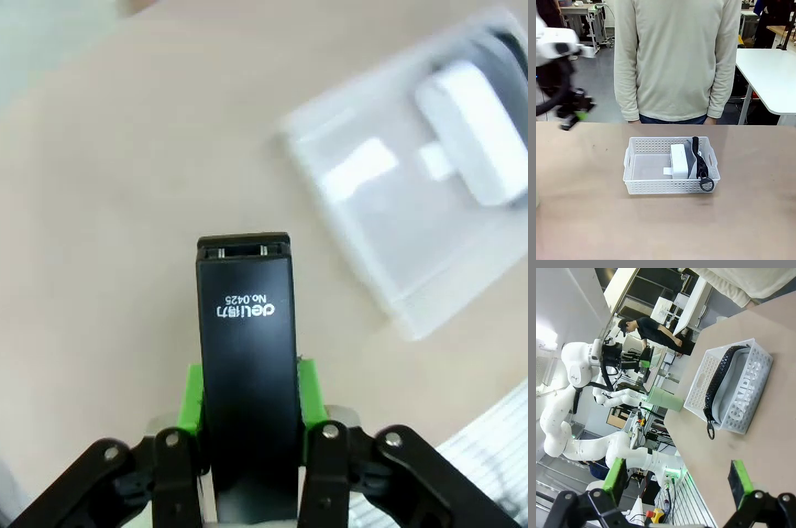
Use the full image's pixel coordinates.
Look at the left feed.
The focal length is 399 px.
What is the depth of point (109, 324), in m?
0.393
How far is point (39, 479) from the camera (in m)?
0.417
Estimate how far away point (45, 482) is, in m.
0.417
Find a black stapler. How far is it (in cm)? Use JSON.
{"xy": [246, 363], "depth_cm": 12.0}
